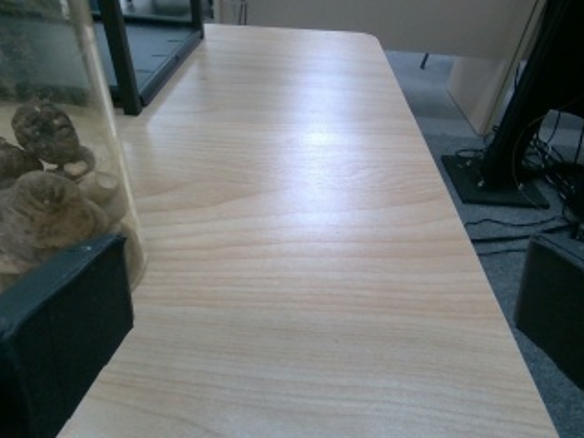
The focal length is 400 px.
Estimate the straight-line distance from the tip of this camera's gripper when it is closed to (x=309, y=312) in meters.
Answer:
0.055

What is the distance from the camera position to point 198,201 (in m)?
0.208

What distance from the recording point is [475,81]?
1.805m

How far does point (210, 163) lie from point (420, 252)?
0.130m

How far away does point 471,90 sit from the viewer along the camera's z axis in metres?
1.822

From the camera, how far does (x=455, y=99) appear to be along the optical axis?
196.8 centimetres

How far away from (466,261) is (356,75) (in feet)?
0.779

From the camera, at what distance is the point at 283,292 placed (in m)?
0.164

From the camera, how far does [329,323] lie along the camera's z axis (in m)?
0.154

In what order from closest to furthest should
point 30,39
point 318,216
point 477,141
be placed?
point 30,39, point 318,216, point 477,141

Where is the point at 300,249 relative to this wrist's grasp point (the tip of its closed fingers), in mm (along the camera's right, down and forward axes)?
(-4, 8, 73)

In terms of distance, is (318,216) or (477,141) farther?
(477,141)

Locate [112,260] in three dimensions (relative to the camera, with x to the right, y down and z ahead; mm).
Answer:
(-37, 9, 82)

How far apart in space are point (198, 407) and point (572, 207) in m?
1.397

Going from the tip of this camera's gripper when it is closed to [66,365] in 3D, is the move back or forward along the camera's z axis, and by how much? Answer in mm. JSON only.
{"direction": "back", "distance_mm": 46}

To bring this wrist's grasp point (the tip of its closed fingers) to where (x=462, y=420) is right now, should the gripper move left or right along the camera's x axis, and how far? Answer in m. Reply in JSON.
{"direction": "right", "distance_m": 0.047}

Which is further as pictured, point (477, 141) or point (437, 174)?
point (477, 141)

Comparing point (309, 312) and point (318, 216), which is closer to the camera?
point (309, 312)

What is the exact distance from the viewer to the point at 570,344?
0.245 feet

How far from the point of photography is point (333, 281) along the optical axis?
0.560 ft

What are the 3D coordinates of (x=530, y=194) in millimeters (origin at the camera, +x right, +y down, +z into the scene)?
(806, -83, 1342)

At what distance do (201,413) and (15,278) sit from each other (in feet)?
0.243

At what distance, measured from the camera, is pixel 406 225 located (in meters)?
0.203

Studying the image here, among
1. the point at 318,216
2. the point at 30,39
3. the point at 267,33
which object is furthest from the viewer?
the point at 267,33

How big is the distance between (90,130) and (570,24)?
1340 millimetres

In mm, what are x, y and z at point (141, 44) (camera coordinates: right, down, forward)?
(-141, -164, 370)

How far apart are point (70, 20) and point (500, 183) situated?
1.486 metres
